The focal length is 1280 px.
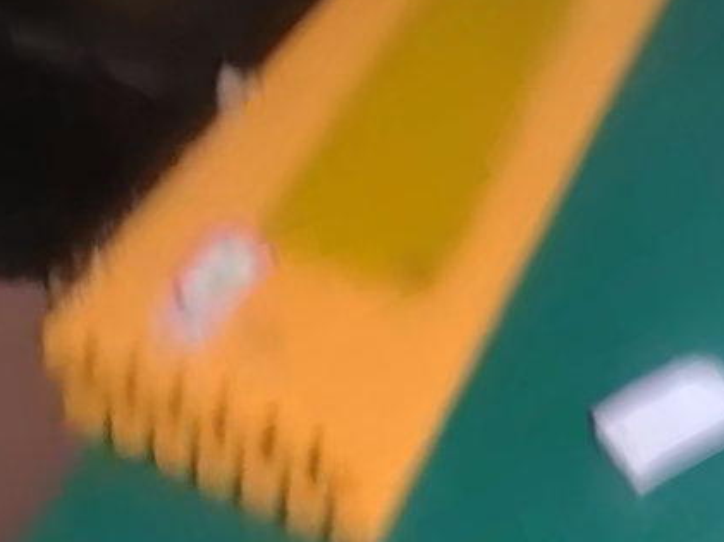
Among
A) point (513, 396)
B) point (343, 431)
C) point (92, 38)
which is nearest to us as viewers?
point (343, 431)

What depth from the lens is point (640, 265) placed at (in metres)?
0.401

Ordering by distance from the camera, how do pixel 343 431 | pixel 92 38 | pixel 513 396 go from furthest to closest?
pixel 92 38 > pixel 513 396 > pixel 343 431

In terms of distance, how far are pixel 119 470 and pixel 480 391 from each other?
95 mm

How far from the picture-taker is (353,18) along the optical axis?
0.394 metres

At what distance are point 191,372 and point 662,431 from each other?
116 millimetres

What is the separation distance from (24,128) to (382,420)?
579 millimetres

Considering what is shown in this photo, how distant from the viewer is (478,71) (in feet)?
1.243

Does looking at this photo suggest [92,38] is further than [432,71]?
Yes

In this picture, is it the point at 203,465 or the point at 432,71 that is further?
the point at 432,71

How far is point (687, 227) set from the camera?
15.97 inches

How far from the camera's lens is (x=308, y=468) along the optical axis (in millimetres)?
286

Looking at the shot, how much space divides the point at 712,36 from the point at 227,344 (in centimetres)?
23.7

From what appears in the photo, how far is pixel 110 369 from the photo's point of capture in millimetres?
293

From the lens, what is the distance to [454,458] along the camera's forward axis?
319mm

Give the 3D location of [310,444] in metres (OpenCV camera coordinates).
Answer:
(-0.012, 0.038, 0.285)

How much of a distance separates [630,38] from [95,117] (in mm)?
442

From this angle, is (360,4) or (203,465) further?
(360,4)

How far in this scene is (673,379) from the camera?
0.325 m

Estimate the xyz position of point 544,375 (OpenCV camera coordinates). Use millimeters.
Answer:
(49, 28, 355)

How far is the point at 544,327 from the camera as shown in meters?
0.367

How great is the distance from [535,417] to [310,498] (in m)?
0.082

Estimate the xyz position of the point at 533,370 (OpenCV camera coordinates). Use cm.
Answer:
(4.7, 2.7, 35.4)
